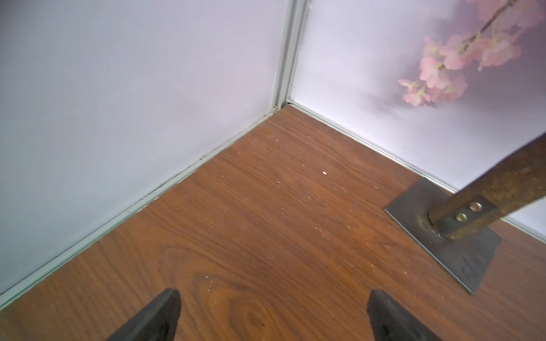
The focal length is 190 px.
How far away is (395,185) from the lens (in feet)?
1.133

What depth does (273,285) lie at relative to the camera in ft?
0.703

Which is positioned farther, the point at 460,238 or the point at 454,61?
the point at 460,238

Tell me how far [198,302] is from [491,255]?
0.407 meters

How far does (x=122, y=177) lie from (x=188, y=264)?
0.471ft

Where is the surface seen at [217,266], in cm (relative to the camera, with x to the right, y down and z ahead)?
(-6.3, 8.9, 21.8)

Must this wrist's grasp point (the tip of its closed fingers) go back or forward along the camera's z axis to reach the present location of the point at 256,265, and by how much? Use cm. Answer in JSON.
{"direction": "forward", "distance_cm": 13.0}

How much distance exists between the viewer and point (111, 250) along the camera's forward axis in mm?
213

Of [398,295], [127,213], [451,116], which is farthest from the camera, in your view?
[451,116]

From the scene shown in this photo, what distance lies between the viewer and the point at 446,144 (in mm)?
355

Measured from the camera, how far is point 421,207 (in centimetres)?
31.3

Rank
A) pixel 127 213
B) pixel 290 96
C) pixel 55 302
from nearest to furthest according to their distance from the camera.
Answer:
1. pixel 55 302
2. pixel 127 213
3. pixel 290 96

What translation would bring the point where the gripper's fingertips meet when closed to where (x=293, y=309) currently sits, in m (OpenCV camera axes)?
(0.022, 0.075, 0.107)

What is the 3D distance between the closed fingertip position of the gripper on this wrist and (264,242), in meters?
0.149

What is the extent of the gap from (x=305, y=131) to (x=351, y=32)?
0.593ft

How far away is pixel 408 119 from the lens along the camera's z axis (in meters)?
0.368

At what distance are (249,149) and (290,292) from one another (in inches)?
8.89

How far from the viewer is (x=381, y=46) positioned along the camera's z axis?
0.333 meters

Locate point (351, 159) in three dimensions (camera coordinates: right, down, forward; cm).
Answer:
(15.2, -4.2, 37.1)

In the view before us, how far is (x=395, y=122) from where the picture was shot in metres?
0.384

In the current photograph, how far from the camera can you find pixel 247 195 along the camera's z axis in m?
0.283

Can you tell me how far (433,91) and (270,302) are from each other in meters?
0.360

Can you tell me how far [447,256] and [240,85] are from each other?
1.342ft

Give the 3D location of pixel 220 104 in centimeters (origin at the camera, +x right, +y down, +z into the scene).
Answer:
(-9.1, -12.6, 33.3)

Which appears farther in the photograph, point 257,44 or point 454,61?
point 257,44

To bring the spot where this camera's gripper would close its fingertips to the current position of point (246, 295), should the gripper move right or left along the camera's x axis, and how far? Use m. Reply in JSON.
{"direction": "left", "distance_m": 0.029}

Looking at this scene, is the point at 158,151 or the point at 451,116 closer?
the point at 158,151
